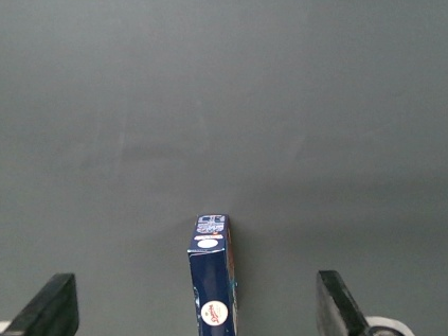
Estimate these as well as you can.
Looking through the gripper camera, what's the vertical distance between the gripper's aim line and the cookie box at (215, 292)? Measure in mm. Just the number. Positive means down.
+178
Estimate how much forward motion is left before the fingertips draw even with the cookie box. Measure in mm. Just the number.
295
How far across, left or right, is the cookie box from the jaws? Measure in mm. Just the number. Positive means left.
-5
